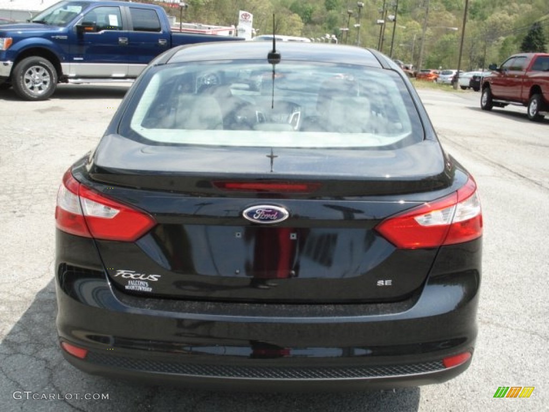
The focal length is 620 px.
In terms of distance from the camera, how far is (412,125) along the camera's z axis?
9.92 feet

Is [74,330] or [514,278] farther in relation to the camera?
[514,278]

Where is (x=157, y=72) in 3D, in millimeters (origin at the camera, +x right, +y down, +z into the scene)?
(-646, -735, 3424)

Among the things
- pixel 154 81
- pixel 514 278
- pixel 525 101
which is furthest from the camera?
pixel 525 101

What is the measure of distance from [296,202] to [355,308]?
0.48 meters

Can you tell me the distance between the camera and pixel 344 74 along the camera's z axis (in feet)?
11.2

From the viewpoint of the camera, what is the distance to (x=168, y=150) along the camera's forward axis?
261cm

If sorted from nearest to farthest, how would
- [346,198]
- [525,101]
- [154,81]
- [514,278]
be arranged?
[346,198] < [154,81] < [514,278] < [525,101]

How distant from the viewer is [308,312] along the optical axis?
2389mm

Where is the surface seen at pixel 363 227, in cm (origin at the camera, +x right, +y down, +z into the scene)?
(34, 8, 236)

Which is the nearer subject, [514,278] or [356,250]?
[356,250]

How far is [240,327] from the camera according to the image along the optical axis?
235 cm

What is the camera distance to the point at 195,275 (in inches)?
94.2

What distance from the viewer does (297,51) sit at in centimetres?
372

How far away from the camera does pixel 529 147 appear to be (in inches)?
479

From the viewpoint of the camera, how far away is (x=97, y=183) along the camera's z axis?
2.50 metres

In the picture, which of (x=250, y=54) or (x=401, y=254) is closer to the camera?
(x=401, y=254)

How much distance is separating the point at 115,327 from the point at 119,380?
0.23m

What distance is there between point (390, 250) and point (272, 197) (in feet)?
1.64

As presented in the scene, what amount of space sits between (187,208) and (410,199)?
2.82 ft

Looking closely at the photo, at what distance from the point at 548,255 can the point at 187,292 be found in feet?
13.6

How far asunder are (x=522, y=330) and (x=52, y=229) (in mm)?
3941

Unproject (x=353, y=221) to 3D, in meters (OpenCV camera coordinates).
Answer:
(0.30, 0.06, 2.35)
